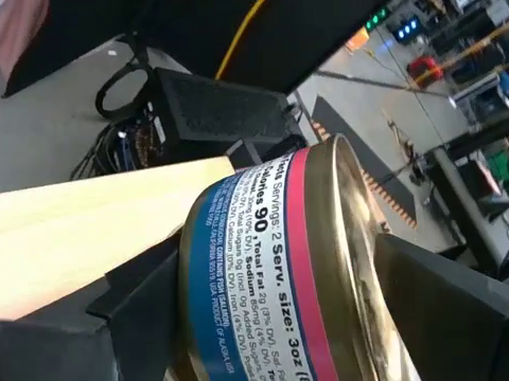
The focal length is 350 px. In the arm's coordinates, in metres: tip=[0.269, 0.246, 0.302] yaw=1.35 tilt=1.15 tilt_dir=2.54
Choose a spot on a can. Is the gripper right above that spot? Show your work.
Can: pixel (286, 321)
Going straight down, the gripper lands at: (101, 348)
Offset right in the image ~ -0.012 m (measured in the arm's xy plane; from this camera angle, the point appears right of the landing spot)
Offset up in the image ~ -0.027 m (measured in the arm's xy plane; from this camera angle, the point appears above the landing spot)
Image right, in the arm's axes = (cos(yaw), sin(yaw)) = (cos(1.35), sin(1.35)) = (0.219, 0.976)
Image up, in the arm's axes = (-sin(yaw), cos(yaw)) = (-0.976, 0.219)
Move = offset right * image right + offset up * image up = -0.012 * (0.219, 0.976) + (-0.027) * (-0.976, 0.219) = (0.024, -0.018) m
New position = tip + move = (0.269, 0.246) + (0.024, -0.018) = (0.293, 0.228) m
Distance to move = sqrt(0.024**2 + (-0.018)**2) = 0.030 m
Lined up (within 0.02 m)? 0.030 >= 0.02, so no
